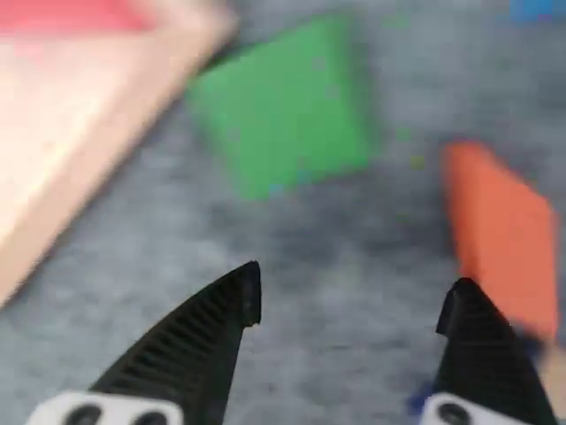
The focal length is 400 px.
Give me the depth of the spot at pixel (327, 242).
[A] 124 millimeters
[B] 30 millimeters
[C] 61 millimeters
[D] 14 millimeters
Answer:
[A] 124 millimeters
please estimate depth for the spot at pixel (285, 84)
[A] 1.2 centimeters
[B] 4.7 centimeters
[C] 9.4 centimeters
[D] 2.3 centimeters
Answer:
[C] 9.4 centimeters
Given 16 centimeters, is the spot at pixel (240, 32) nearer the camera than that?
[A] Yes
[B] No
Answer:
[A] Yes
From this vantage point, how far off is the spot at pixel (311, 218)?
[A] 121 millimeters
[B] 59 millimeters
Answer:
[A] 121 millimeters
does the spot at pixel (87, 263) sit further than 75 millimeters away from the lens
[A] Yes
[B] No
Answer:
[A] Yes
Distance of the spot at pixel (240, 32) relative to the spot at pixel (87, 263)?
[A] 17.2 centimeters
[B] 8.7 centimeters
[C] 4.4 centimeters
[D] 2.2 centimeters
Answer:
[B] 8.7 centimeters
